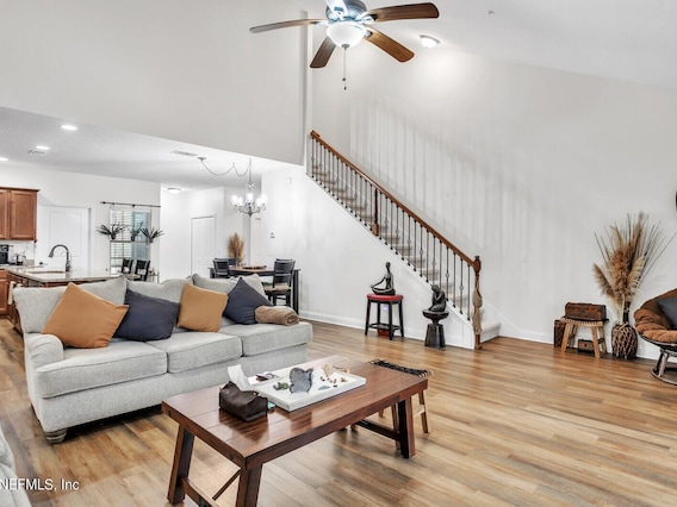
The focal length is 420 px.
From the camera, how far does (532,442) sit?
9.31 feet

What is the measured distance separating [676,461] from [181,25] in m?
6.63

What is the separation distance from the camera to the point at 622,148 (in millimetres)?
5239

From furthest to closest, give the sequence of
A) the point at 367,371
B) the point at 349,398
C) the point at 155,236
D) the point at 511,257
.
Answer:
1. the point at 155,236
2. the point at 511,257
3. the point at 367,371
4. the point at 349,398

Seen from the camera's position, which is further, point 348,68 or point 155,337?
point 348,68

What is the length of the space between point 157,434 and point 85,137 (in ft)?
14.2

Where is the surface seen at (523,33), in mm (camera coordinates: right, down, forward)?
(1967, -2336, 4490)

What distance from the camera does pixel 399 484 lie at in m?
2.29

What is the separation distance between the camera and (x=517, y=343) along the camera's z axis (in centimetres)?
575

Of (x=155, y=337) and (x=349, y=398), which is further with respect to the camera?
(x=155, y=337)

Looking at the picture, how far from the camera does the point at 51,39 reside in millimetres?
4502

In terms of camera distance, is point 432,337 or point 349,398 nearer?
point 349,398

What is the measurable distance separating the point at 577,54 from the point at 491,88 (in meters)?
1.83

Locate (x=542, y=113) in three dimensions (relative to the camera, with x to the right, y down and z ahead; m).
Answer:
(2.82, -1.93, 5.83)

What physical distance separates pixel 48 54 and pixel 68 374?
3.69 m

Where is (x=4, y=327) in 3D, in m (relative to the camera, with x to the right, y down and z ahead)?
(-5.13, 1.14, 6.37)

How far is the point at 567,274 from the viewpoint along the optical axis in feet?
18.5

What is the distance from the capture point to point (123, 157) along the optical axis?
672 cm

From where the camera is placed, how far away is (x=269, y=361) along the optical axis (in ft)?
12.8

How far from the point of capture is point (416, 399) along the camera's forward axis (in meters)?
3.57

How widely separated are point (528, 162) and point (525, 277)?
5.37 feet

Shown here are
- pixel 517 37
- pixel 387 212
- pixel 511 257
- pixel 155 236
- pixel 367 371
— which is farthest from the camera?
pixel 155 236

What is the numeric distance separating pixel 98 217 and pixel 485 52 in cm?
813
